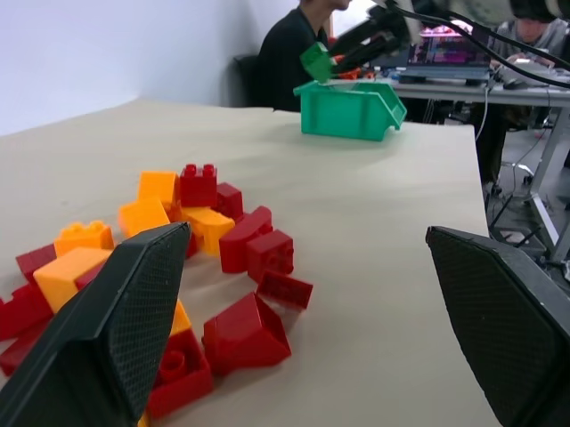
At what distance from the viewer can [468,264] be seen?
0.081 m

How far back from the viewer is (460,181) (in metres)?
0.415

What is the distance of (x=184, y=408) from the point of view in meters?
0.169

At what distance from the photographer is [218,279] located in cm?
26.0

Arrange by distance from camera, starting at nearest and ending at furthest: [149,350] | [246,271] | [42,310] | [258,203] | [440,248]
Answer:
[149,350], [440,248], [42,310], [246,271], [258,203]

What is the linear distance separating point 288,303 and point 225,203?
0.143 meters

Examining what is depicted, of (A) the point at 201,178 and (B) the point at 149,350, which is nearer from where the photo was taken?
(B) the point at 149,350

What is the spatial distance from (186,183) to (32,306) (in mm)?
134

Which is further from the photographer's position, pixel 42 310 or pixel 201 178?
pixel 201 178

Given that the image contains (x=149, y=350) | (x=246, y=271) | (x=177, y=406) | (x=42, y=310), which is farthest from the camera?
(x=246, y=271)

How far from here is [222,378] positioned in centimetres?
18.4

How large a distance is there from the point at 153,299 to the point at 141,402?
0.020m

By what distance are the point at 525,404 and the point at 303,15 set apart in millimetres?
1278

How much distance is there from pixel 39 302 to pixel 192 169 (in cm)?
14.5

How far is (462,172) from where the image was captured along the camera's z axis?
0.438m

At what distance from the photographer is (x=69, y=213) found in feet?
1.167

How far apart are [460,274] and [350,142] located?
49.6cm

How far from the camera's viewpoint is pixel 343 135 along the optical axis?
58.0cm

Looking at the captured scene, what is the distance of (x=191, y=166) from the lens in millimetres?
303

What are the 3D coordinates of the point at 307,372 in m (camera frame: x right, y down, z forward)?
(0.013, 0.085, 0.188)

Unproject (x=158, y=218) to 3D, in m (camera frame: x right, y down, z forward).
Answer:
(-0.093, 0.003, 0.261)

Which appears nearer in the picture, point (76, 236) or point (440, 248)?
point (440, 248)

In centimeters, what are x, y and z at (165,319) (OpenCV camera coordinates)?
(-2.8, 2.5, 8.2)
